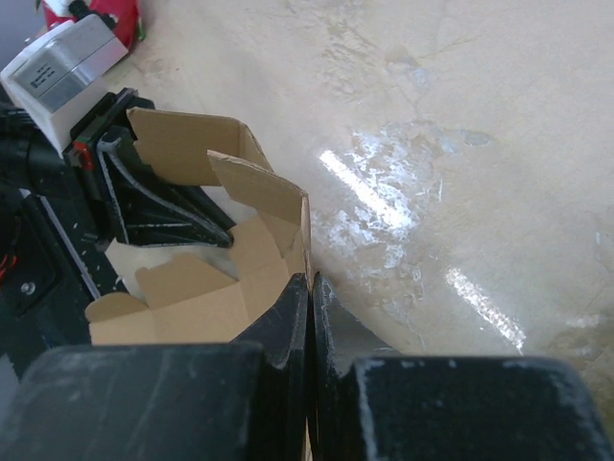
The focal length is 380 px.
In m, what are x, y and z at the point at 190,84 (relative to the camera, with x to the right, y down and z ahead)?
(-0.139, -0.169, 0.420)

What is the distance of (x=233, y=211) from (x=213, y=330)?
112 millimetres

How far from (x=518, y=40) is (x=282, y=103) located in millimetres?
216

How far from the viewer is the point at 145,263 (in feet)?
1.25

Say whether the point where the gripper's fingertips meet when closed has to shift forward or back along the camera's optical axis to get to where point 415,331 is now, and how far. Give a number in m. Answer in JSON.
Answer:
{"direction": "forward", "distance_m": 0.139}

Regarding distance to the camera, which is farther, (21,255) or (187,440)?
(21,255)

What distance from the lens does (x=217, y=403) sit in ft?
0.10

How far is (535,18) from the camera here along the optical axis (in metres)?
0.32

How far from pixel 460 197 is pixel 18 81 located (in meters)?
0.29

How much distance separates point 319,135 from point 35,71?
221 mm

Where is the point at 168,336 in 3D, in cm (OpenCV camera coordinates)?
(-13.3, 9.1, 34.1)

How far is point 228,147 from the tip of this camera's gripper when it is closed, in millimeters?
105

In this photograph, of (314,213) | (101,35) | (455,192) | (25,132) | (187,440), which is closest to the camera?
(187,440)

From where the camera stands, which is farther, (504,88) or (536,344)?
(504,88)

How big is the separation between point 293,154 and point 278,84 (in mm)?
82

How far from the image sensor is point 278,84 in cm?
38.3

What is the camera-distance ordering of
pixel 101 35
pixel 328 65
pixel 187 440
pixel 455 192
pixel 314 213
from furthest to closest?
1. pixel 328 65
2. pixel 314 213
3. pixel 455 192
4. pixel 101 35
5. pixel 187 440

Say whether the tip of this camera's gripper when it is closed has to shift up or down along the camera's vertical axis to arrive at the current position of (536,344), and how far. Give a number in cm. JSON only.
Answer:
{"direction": "down", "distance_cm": 5.8}

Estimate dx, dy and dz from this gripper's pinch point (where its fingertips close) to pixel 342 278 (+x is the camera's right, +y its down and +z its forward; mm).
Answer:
(25, 17, 167)

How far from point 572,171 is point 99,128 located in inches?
13.05

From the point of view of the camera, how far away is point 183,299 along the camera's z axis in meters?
0.35

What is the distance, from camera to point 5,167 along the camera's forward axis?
0.824ft

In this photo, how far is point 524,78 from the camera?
0.31m

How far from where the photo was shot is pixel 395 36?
1.162 ft

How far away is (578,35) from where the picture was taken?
0.30m

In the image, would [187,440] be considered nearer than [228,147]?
Yes

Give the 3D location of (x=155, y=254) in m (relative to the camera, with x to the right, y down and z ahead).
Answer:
(-0.160, 0.019, 0.380)
